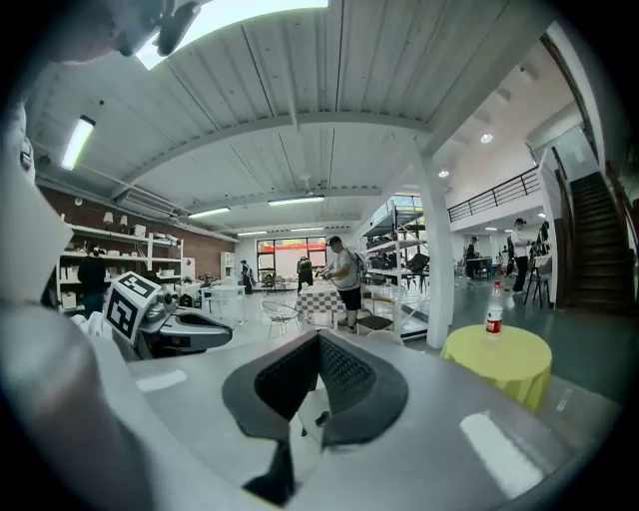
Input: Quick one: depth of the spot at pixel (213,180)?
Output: Roughly 2.27 metres.
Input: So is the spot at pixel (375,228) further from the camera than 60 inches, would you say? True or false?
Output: True.
